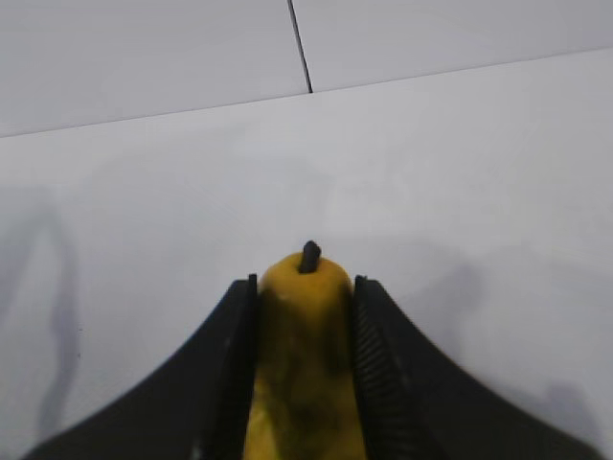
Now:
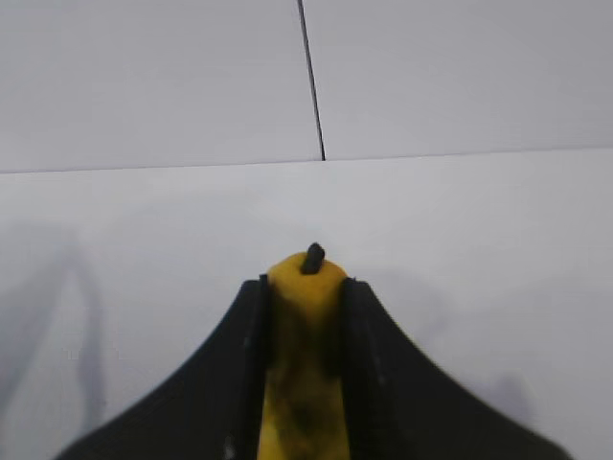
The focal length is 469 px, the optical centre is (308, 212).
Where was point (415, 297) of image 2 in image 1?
[415, 220]
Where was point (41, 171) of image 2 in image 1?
[15, 134]
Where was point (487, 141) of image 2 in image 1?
[488, 55]
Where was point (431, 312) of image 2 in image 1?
[433, 234]
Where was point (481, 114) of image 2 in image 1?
[479, 23]
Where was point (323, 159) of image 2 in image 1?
[310, 92]
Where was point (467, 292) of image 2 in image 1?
[473, 210]
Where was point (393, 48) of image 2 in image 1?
out of view
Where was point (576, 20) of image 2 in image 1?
out of view
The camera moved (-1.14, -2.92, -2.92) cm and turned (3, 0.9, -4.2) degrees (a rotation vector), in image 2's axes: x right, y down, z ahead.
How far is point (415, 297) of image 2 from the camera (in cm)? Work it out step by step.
In image 1: (415, 220)
Lens distortion: small
Without the rotation = (415, 220) rotated by (-3, -0.9, 4.2) degrees = (406, 252)
Parallax in y = 252 - 297 = -45 px
Pixels from centre = 252 - 212 = 40 px
Depth = (focal length × move down - pixels from centre × move ahead) / parallax = (469 × (-2.92) - 40 × (-2.92)) / (-45) = (-1369.48 - (-116.8)) / (-45) = -1252.68 / (-45) = 27.8 cm
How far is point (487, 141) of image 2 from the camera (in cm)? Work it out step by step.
In image 1: (488, 55)
Lens distortion: small
Without the rotation = (488, 55) rotated by (-3, -0.9, 4.2) degrees = (487, 96)
Parallax in y = 96 - 141 = -45 px
Pixels from centre = 96 - 212 = -116 px
Depth = (focal length × move down - pixels from centre × move ahead) / parallax = (469 × (-2.92) - (-116) × (-2.92)) / (-45) = (-1369.48 - 338.72) / (-45) = -1708.2 / (-45) = 38.0 cm
